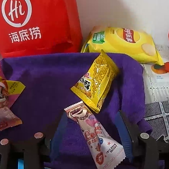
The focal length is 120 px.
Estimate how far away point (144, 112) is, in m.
0.138
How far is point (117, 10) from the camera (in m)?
0.279
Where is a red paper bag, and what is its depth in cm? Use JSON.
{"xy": [31, 8], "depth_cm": 17.5}
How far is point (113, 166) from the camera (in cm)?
8.6
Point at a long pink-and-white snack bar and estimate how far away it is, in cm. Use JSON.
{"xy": [101, 142], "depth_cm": 10.8}
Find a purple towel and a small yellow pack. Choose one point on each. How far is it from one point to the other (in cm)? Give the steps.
Purple towel: at (42, 82), depth ≈ 23.6 cm
Small yellow pack: at (97, 82), depth ≈ 17.8 cm
Gap in the image plane ≈ 11.0 cm
Depth gap = 23.6 - 17.8 = 5.8 cm
Straight-line distance = √(gap in the image plane² + depth gap²) = √(11.0² + 5.8²) = 12.4 cm
